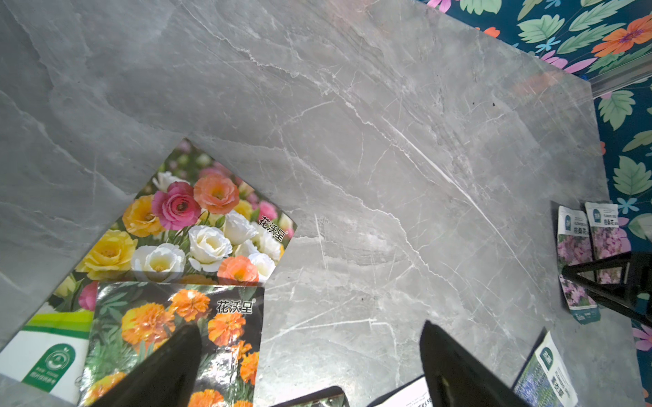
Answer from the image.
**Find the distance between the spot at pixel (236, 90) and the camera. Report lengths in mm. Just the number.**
210

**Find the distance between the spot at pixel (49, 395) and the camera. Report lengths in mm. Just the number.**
136

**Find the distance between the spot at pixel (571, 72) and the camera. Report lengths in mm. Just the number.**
505

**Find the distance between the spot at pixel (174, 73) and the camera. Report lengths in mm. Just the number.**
191

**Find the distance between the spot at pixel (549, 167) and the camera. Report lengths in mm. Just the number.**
416

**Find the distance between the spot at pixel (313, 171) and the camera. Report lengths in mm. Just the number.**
232

